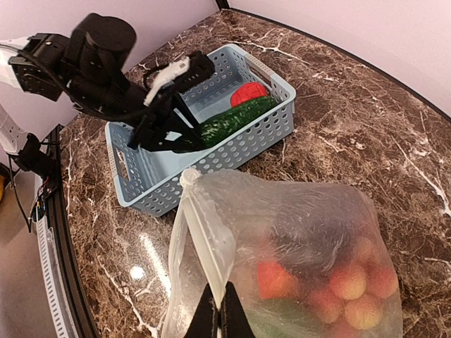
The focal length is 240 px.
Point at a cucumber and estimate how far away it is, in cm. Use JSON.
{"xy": [215, 129], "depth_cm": 34.1}
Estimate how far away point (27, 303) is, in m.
0.393
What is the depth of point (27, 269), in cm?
44.3
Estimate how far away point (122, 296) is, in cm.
33.9
